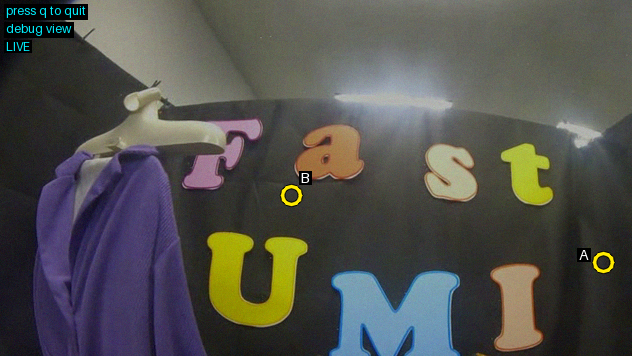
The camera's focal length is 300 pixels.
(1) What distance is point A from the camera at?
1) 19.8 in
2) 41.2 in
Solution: 1
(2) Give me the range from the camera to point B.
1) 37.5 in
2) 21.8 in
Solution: 1
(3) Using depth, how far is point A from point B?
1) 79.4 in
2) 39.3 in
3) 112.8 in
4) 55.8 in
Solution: 2
